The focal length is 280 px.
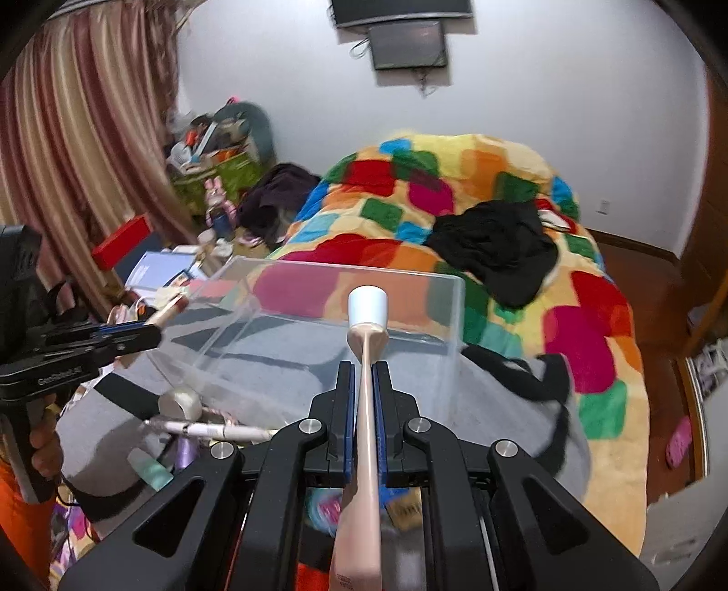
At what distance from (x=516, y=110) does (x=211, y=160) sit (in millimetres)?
1805

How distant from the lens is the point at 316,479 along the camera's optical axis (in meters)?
0.067

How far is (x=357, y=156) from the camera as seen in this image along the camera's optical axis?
30.72 inches

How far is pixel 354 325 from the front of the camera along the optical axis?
145mm

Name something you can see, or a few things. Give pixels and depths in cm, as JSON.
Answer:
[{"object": "white cap", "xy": [368, 306], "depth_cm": 15.2}]

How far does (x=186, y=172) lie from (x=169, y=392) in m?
1.860

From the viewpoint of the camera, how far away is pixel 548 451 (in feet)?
0.536

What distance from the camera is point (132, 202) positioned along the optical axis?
128.3 cm

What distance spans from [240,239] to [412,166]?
28.92 inches

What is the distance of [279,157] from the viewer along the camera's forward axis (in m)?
1.713

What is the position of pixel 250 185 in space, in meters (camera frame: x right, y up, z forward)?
(-0.686, 0.743, 1.593)

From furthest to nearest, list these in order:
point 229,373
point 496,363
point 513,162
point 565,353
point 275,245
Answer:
point 275,245, point 513,162, point 565,353, point 229,373, point 496,363

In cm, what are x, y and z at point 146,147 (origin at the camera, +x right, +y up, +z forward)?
(-140.7, 103.0, 125.6)

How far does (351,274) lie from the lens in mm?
277

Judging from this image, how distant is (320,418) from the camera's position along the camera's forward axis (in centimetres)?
8.6

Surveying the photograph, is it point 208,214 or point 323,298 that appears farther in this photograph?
point 208,214

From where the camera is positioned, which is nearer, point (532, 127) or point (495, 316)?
point (495, 316)

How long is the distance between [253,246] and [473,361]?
965 millimetres
